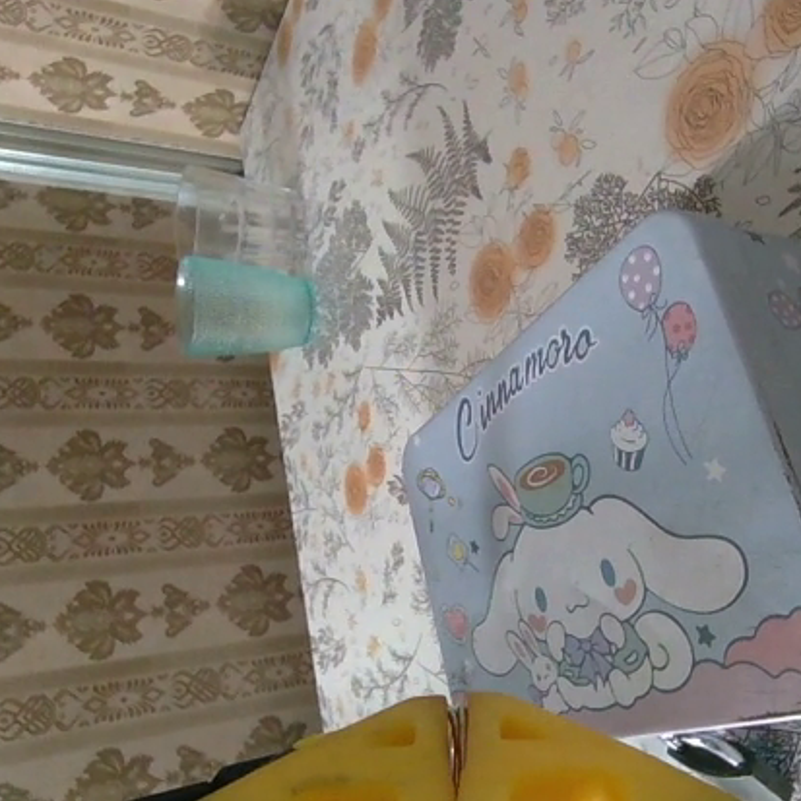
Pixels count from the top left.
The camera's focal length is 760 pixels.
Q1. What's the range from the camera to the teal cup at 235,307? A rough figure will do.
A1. 0.57 m

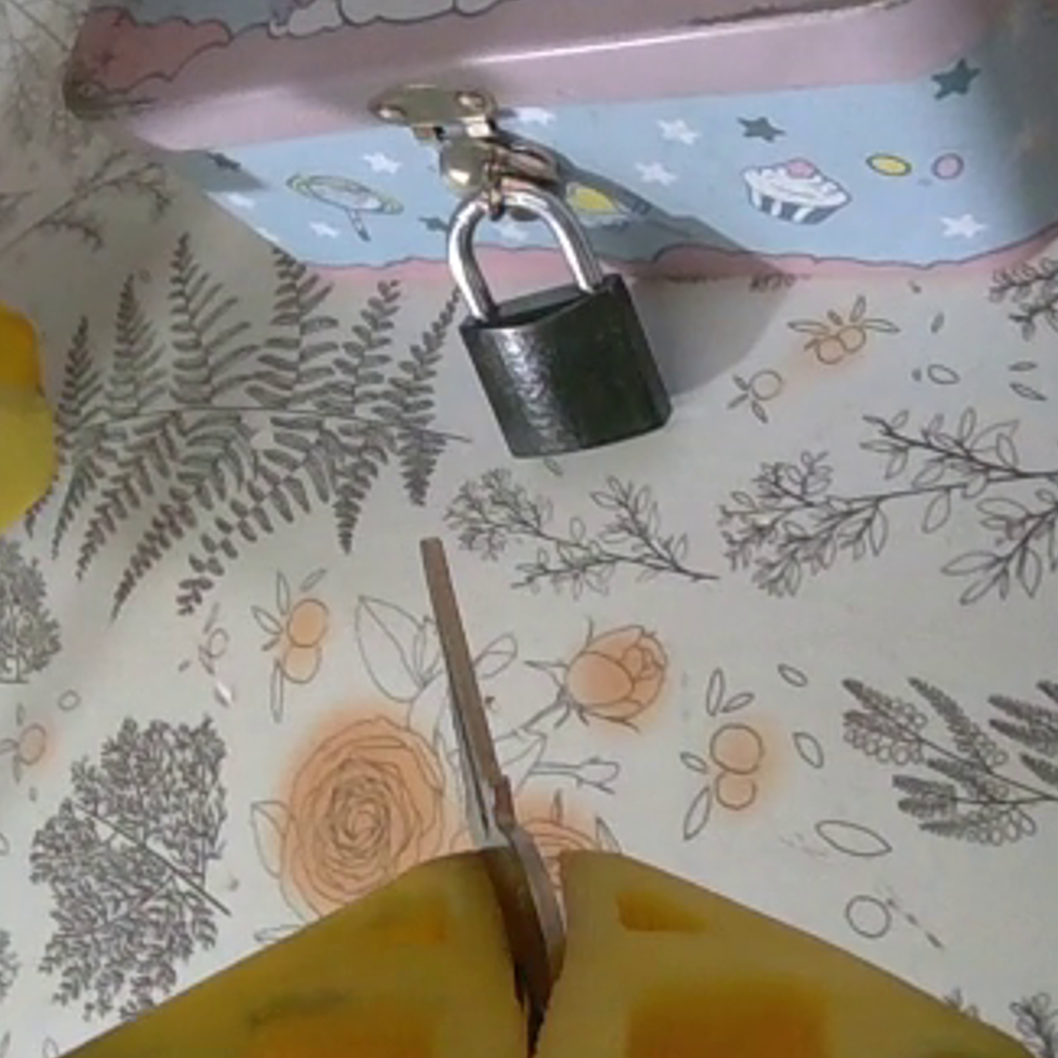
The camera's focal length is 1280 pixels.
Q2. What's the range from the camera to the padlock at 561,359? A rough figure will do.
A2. 0.22 m

